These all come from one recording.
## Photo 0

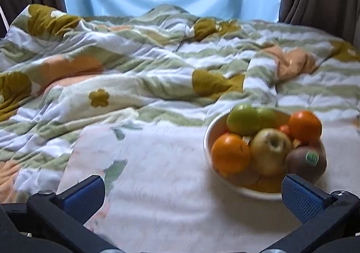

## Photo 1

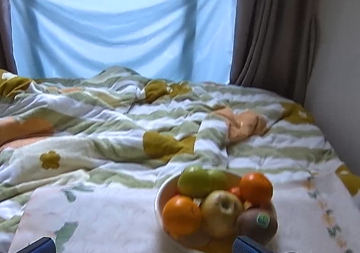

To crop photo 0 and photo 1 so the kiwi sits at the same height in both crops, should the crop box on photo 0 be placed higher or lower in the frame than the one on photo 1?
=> higher
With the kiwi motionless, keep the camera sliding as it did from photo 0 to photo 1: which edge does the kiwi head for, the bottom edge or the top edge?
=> the bottom edge
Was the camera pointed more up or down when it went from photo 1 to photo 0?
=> down
